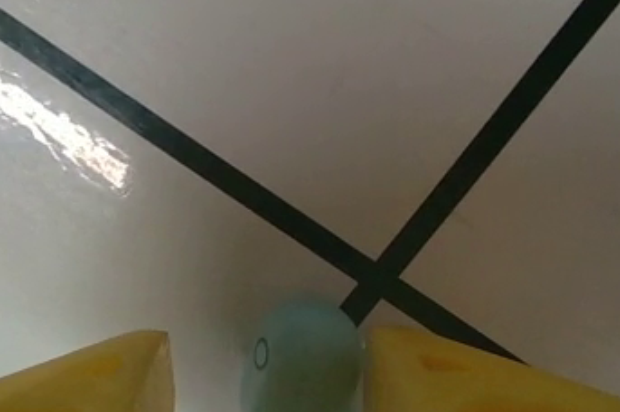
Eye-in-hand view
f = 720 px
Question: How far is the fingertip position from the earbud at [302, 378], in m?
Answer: Distance is 0.006 m.

